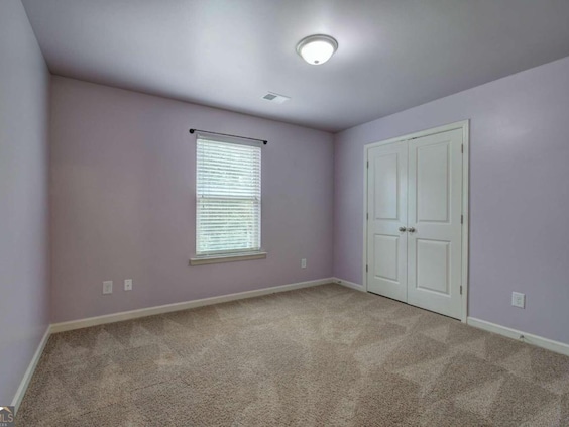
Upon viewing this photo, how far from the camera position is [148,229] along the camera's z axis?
317 cm

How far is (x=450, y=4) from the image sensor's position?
1863mm

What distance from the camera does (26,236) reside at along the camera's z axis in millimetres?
1923

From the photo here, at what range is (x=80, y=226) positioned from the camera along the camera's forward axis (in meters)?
2.79

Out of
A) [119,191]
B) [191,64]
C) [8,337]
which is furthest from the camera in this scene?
[119,191]

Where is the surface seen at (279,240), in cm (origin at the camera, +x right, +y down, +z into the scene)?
(-7, 41, 425)

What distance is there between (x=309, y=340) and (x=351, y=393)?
2.61 feet

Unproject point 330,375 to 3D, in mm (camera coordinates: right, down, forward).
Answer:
(332, 1179, 2086)

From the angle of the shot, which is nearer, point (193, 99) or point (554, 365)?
point (554, 365)

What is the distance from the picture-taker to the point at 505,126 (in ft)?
9.42

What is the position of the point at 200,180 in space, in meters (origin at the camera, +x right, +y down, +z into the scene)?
(-1.06, -0.42, 3.52)

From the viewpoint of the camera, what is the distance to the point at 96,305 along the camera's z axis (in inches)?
113

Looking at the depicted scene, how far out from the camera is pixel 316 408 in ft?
5.65

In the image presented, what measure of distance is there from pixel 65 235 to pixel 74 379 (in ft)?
4.59

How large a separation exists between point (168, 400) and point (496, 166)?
3502 mm

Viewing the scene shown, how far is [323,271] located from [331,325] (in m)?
1.77

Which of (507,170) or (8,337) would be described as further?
(507,170)

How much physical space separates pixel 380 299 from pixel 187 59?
11.9ft

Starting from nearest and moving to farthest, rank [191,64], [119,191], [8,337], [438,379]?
[8,337] < [438,379] < [191,64] < [119,191]

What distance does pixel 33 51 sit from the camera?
208 centimetres

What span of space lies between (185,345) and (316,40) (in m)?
2.75

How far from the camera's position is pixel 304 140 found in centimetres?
451
